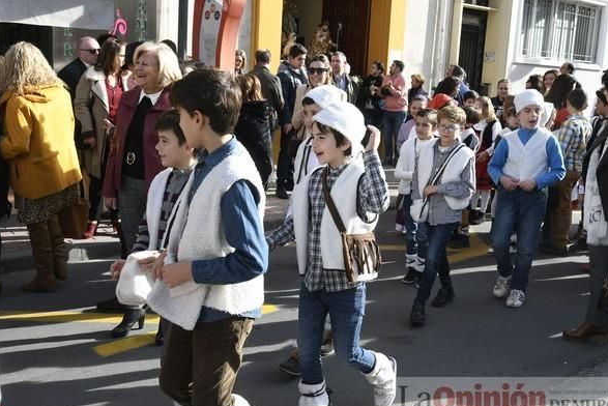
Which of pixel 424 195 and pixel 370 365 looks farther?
pixel 424 195

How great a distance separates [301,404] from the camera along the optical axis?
3.52 meters

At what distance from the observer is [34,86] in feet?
16.7

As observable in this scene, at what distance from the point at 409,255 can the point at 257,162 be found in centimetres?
180

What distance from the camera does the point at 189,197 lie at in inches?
108

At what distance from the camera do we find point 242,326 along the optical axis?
2779mm

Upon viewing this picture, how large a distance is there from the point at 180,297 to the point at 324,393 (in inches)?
47.2

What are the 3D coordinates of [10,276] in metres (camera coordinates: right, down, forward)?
(-2.53, 0.63, 5.89)

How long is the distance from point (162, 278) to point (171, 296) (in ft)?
0.51

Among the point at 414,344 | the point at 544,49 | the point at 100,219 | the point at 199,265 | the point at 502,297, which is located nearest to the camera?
the point at 199,265

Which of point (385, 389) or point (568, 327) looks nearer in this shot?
point (385, 389)

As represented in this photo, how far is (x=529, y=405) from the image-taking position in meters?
3.91

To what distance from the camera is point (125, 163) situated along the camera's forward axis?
469 cm

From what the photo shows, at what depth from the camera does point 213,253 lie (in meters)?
2.61

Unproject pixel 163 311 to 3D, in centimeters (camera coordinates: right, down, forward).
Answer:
(-57, 44, 276)

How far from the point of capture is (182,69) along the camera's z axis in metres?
5.35

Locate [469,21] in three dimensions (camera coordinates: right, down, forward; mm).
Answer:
(3629, -3982, 15002)

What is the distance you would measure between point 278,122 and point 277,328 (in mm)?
4367

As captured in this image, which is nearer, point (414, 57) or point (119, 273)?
point (119, 273)

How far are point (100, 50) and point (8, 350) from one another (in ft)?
10.8

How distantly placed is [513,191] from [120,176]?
3087 mm

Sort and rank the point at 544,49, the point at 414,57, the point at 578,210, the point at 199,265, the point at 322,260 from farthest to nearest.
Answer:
the point at 544,49 → the point at 414,57 → the point at 578,210 → the point at 322,260 → the point at 199,265

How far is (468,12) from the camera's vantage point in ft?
49.0
